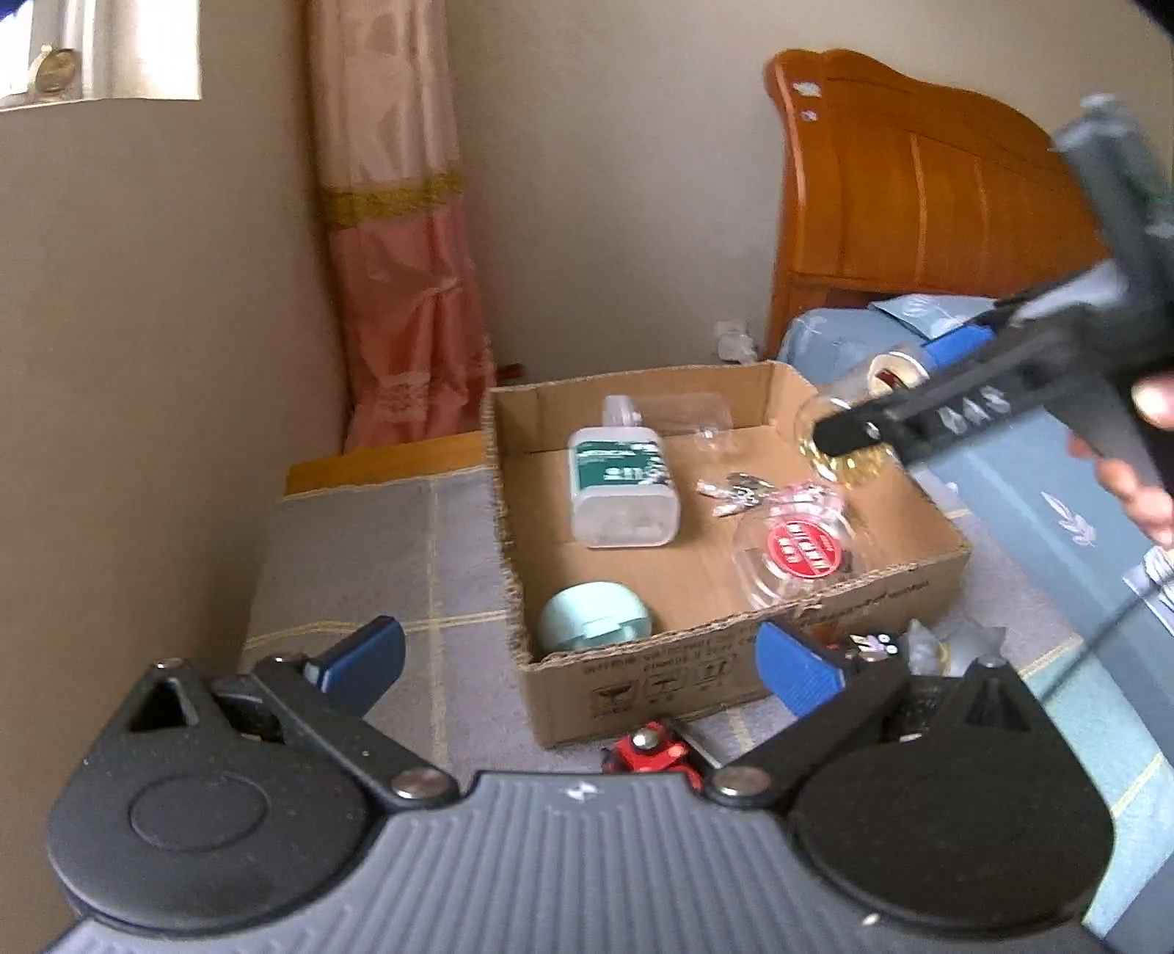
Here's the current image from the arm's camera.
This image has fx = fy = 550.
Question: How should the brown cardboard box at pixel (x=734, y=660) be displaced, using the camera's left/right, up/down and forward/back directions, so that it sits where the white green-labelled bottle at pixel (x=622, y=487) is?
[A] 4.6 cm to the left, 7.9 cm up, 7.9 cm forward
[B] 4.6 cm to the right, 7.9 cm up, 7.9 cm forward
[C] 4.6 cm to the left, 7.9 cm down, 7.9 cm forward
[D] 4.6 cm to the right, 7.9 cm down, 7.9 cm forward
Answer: [A] 4.6 cm to the left, 7.9 cm up, 7.9 cm forward

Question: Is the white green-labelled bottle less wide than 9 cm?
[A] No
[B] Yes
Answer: [B] Yes

